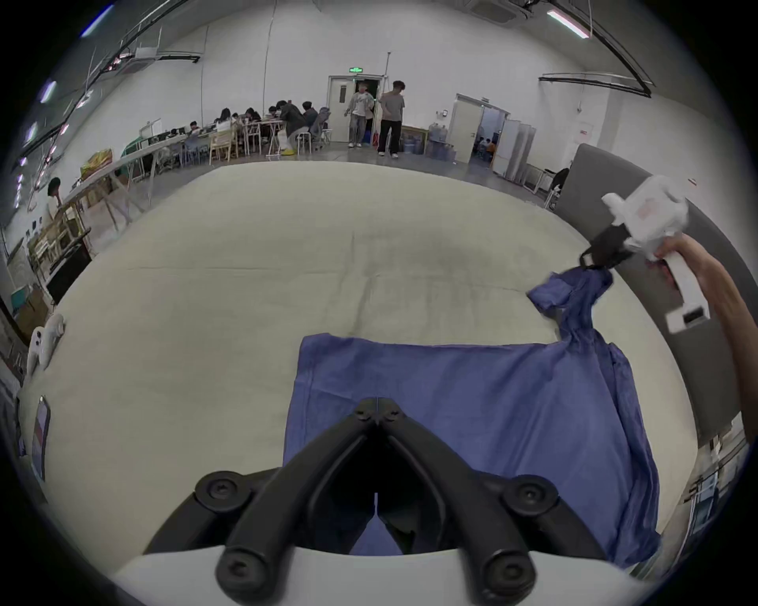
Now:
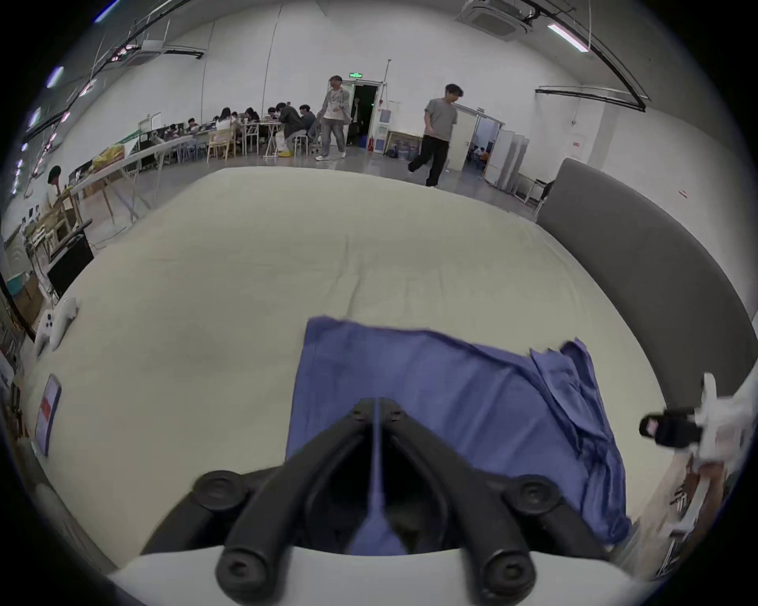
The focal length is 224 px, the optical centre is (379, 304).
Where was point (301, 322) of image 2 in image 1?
[292, 339]
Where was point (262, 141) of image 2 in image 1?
[264, 141]
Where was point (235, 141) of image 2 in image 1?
[237, 141]
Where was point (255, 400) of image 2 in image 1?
[236, 443]
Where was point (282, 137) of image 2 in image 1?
[284, 135]
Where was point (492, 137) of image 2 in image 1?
[497, 128]
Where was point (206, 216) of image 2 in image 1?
[196, 217]
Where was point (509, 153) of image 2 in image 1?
[516, 143]
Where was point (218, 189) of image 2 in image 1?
[212, 188]
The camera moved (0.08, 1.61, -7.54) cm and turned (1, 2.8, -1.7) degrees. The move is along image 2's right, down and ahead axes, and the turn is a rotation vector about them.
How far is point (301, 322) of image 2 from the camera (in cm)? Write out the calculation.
In image 1: (292, 339)
Lens distortion: small
With the camera's turn undone = (292, 339) rotated by (-1, -2.8, 1.7) degrees = (278, 341)
Parallax in x = 278 - 301 = -23 px
Pixels from centre = 278 - 379 = -101 px
Depth = (focal length * move right - pixels from centre * move ahead) / parallax = (224 * 0.08 - (-101) * (-7.54)) / (-23) = (17.92 - 761.54) / (-23) = -743.62 / (-23) = 32.3 cm
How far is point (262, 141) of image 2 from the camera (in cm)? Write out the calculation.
In image 1: (264, 141)
Lens distortion: too large to triangulate
Estimated depth ~ 369.9 cm
